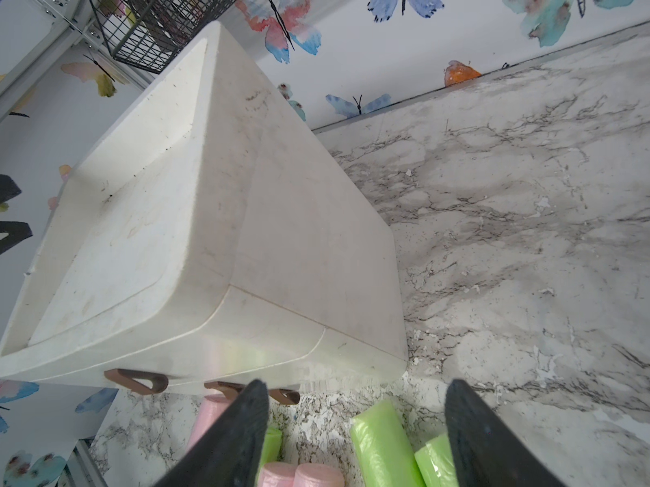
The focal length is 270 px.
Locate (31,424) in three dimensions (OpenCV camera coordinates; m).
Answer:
(-0.566, 0.328, 0.588)

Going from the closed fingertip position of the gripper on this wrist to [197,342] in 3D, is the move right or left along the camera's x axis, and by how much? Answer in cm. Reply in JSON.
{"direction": "left", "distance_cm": 7.4}

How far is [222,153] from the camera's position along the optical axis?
6.08 inches

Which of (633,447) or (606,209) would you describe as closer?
(633,447)

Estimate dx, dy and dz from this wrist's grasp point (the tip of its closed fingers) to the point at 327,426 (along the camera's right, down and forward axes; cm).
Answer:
(-0.5, 14.6, 22.1)

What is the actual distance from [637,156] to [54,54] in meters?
0.940

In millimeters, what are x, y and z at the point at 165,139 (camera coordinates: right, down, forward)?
(-143, -88, 261)

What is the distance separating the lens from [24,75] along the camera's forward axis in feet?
1.848

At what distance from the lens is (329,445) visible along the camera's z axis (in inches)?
12.00

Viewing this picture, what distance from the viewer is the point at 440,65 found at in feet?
1.426

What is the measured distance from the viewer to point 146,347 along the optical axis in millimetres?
154

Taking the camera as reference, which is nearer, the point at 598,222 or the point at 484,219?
the point at 598,222

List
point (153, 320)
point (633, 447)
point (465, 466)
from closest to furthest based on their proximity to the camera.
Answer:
point (465, 466) → point (153, 320) → point (633, 447)

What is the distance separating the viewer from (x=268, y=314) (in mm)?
153

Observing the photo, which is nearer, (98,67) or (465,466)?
(465,466)

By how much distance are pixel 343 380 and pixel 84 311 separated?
209 mm

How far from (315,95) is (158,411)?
639 mm

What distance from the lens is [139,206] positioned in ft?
0.783

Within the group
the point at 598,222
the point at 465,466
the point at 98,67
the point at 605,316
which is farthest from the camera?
the point at 98,67

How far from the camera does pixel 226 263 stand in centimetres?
13.6

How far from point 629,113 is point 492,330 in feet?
0.837

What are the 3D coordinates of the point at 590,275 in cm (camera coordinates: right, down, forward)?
(23.7, 2.7, 22.4)

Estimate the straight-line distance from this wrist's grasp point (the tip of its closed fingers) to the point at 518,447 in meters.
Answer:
0.050

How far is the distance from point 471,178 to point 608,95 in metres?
0.158

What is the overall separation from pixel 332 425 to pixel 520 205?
1.027ft

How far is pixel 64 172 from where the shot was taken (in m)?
0.621

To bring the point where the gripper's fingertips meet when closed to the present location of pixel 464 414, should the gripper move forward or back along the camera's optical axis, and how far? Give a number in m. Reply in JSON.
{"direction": "back", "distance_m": 0.018}
